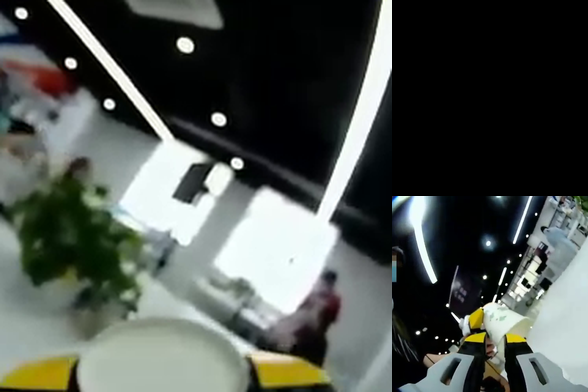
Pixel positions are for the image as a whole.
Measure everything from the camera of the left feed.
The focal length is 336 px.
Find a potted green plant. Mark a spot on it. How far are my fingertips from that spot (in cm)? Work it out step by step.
Where the fingertips would meet: pixel (147, 345), depth ≈ 12.4 cm
Potted green plant: pixel (73, 241), depth ≈ 69.3 cm
Ahead = object depth - fingertip depth = 69.3 - 12.4 = 56.9 cm
Right of the fingertips ≈ -16.8 cm
Down from the fingertips ≈ 0.3 cm
Total distance = √(ahead² + right² + down²) = √(56.9² + (-16.8)² + 0.3²) = 59.3 cm
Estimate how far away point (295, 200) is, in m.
5.276
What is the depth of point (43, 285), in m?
0.766
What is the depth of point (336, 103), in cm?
280.3
